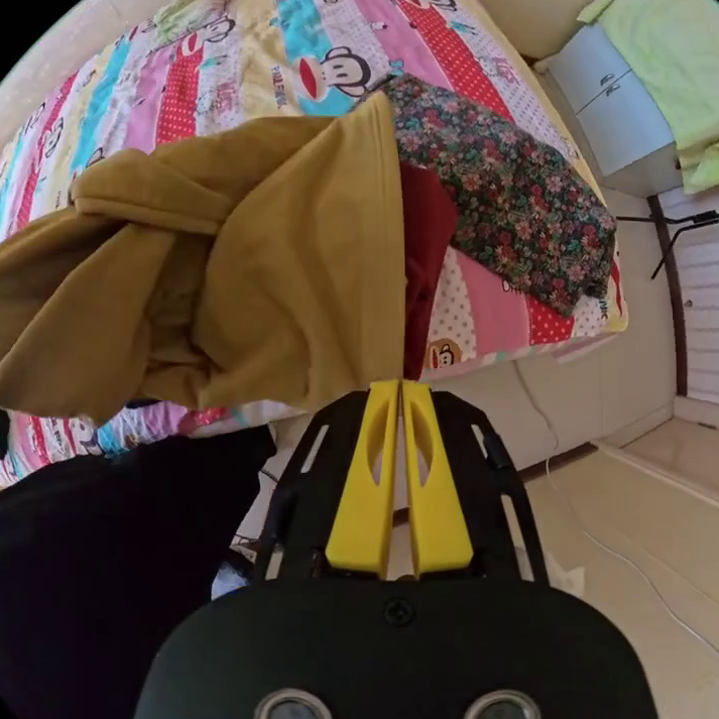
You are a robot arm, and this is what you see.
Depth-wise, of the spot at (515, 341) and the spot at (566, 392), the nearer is the spot at (515, 341).
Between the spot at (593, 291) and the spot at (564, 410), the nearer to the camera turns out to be the spot at (593, 291).
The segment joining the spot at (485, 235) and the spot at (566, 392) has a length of 0.969 m.
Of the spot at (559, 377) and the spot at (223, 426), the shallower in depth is the spot at (223, 426).
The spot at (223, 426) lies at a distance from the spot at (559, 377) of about 1.186 m.
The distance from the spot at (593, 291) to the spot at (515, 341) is 0.176 m.
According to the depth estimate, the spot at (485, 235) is 0.374 m from the camera.
